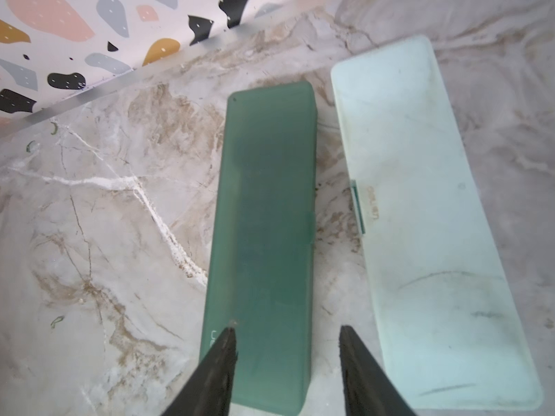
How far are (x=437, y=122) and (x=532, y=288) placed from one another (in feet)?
0.318

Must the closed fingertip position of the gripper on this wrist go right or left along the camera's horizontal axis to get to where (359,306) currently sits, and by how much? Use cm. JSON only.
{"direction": "right", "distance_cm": 4.7}

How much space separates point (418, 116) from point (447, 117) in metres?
0.015

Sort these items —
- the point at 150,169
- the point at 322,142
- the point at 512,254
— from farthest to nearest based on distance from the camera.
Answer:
the point at 150,169
the point at 322,142
the point at 512,254

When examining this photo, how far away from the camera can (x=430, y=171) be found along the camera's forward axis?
126 mm

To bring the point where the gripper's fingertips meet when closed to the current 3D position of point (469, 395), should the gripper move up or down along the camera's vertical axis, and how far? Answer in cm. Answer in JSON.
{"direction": "down", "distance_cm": 3.2}

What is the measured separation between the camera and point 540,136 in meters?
0.129

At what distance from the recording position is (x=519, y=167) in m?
0.130

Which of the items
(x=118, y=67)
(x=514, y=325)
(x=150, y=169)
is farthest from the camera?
(x=118, y=67)

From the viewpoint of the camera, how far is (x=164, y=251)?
0.667ft

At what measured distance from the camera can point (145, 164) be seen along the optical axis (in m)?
0.232

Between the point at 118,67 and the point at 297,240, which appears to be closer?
the point at 297,240

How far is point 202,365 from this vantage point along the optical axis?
7.5 cm

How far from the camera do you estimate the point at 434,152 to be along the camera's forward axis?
127 millimetres

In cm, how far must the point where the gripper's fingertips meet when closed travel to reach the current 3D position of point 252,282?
5.7

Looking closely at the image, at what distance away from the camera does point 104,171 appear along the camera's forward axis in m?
0.250

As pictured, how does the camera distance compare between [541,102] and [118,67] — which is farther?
[118,67]

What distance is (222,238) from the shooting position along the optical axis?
0.523 feet

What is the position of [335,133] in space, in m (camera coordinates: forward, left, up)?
(0.174, -0.044, 0.053)

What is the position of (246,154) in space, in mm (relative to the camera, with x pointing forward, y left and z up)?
(168, 21, 36)

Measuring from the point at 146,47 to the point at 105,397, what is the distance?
326mm

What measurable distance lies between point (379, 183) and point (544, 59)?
0.422 feet

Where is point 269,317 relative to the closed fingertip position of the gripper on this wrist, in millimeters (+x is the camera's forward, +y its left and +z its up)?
(46, 10, -11)

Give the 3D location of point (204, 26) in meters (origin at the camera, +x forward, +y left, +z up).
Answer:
(0.257, 0.078, 0.184)

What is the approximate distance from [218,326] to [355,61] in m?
0.185

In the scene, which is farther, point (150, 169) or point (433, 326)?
point (150, 169)

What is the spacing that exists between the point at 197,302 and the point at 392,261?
0.143 m
